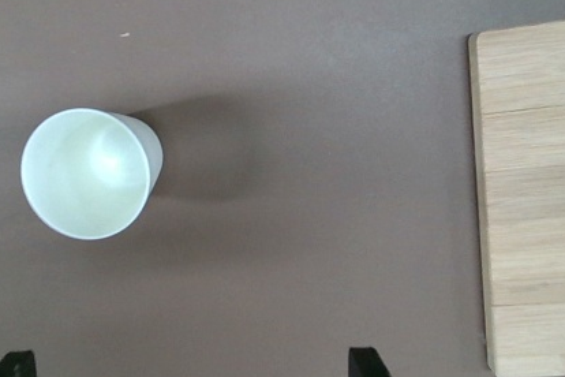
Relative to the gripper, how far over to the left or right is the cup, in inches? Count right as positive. -3.3
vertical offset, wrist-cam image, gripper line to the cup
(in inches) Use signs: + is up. 1.4
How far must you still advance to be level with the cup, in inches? 8.8
